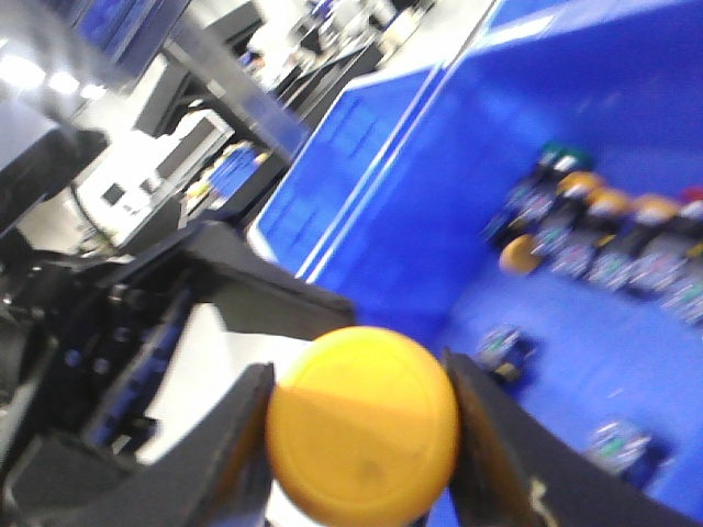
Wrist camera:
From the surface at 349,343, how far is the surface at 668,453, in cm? 32.5 centimetres
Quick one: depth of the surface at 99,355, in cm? 20.0 centimetres
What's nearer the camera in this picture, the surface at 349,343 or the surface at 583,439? The surface at 349,343
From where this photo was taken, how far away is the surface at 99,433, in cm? 19.3 centimetres
